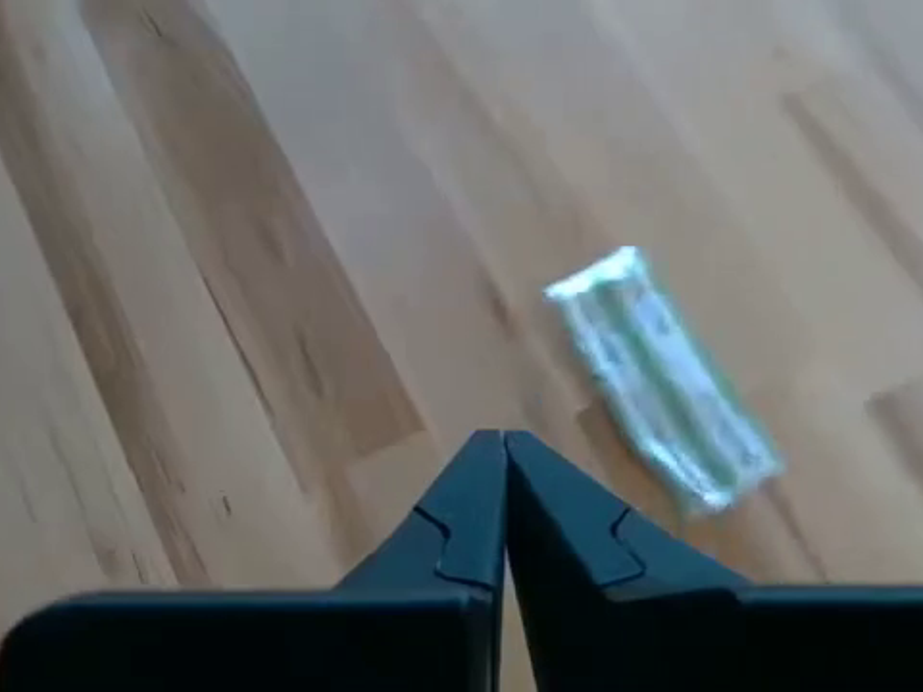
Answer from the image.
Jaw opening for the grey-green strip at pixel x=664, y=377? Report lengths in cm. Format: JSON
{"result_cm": 3.9}
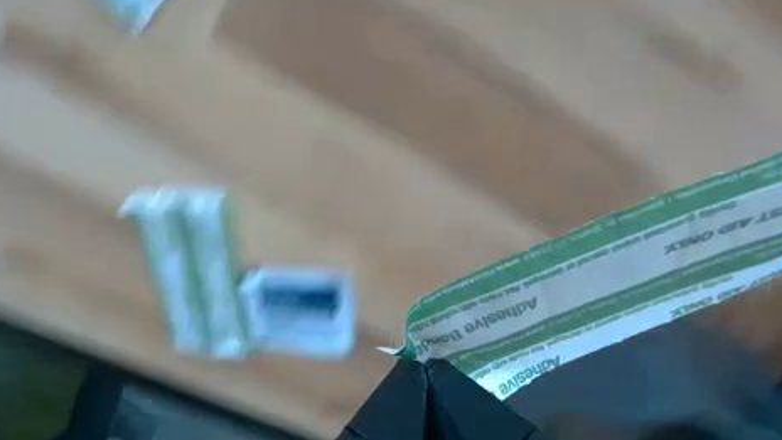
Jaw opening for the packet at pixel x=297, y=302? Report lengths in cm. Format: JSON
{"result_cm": 5.6}
